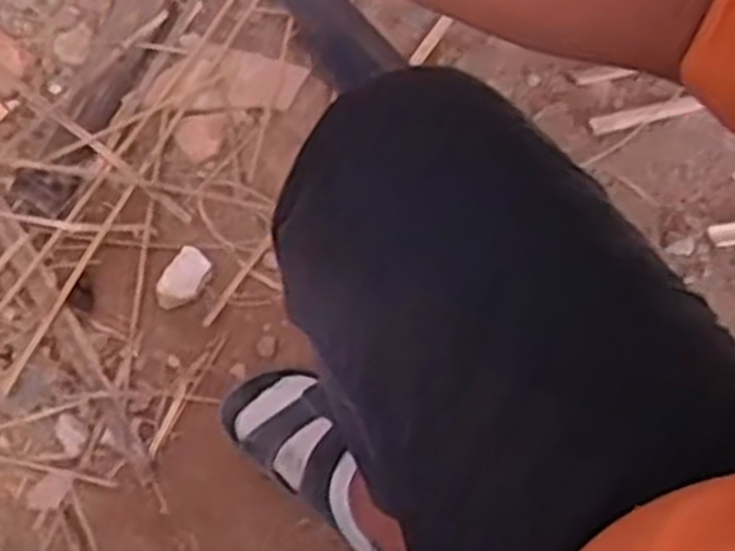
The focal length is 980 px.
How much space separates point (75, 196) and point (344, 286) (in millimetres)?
517

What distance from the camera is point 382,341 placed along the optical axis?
1.745ft

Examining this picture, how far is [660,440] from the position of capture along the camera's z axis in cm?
54.2

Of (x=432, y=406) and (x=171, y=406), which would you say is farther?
(x=171, y=406)

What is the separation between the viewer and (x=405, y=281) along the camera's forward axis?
0.533 metres

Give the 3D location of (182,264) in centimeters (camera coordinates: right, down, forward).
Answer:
(-17.8, -1.0, 94.5)

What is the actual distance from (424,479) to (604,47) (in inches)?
10.14

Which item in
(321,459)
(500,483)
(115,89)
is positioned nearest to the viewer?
(500,483)

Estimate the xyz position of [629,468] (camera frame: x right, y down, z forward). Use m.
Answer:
(0.143, 0.105, 0.539)

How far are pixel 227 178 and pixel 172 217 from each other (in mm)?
69

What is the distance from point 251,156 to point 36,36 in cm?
27.0

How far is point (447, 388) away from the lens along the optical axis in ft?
1.756

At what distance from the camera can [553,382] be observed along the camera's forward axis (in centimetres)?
54.1

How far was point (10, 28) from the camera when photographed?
3.370 ft

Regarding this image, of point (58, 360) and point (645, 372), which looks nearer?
point (645, 372)

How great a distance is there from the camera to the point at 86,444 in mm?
877

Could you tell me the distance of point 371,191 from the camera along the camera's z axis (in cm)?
54.1

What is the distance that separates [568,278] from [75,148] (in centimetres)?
59.9

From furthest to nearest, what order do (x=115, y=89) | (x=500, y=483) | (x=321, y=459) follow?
(x=115, y=89), (x=321, y=459), (x=500, y=483)

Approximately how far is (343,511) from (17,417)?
1.035ft

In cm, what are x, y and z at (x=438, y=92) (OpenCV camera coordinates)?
(4.0, -10.2, 55.1)

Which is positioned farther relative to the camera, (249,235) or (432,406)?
(249,235)

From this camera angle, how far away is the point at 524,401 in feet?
1.768
